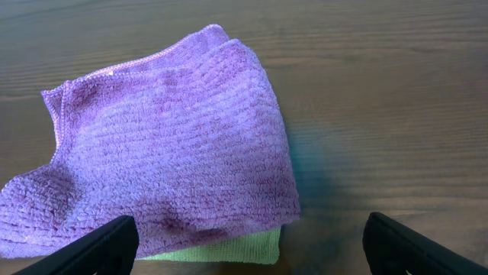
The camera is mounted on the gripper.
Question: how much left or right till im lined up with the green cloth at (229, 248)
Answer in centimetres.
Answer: 0.9 centimetres left

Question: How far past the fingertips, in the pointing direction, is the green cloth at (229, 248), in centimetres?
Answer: 3.8 centimetres

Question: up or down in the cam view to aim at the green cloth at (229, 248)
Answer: down

